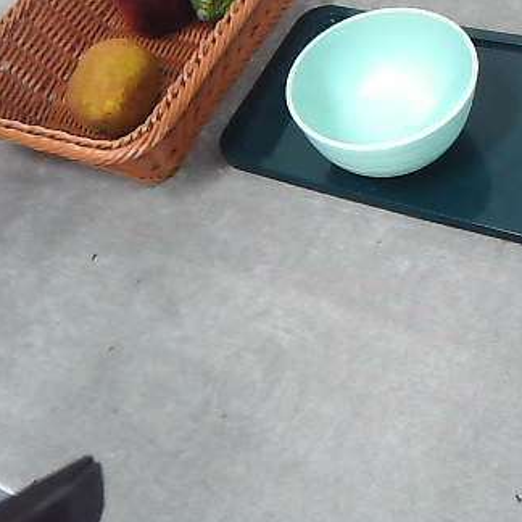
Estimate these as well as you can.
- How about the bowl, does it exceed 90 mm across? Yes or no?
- yes
